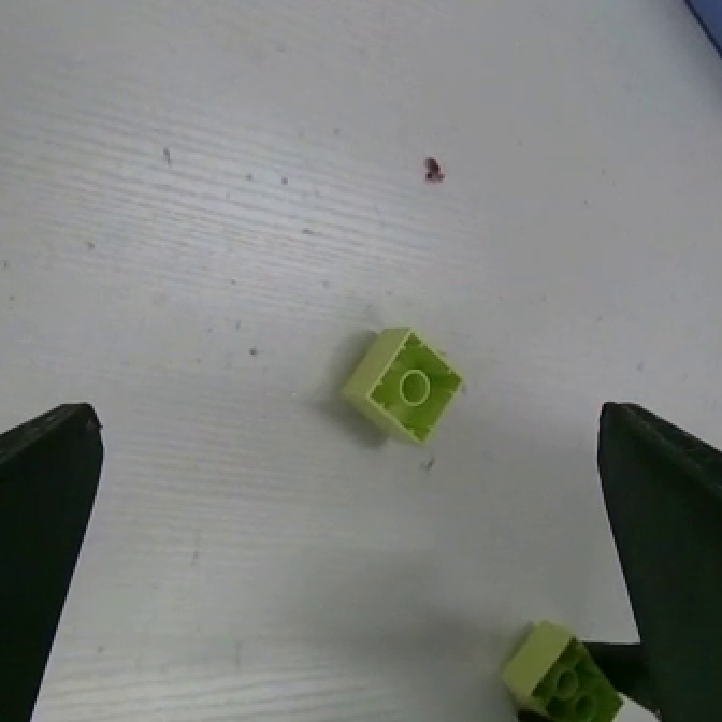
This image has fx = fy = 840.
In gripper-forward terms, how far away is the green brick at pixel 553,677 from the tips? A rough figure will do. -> 2 centimetres
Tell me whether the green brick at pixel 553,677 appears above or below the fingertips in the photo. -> Below
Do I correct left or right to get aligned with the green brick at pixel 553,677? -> Right
